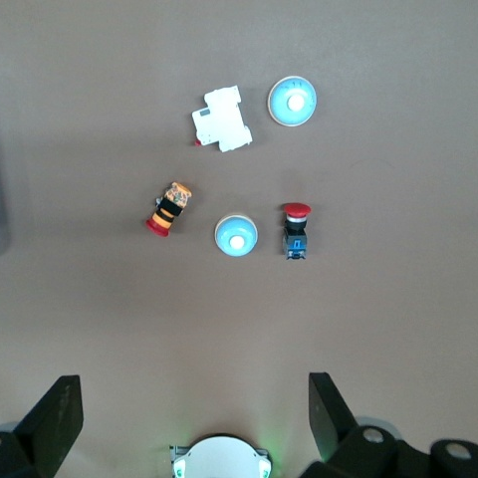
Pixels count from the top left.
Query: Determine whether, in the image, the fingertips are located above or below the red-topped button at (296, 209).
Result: Below.
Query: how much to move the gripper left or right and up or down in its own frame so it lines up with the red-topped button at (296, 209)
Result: 123 millimetres to the right, 59 millimetres up.
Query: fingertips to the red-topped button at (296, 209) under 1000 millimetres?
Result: Yes.
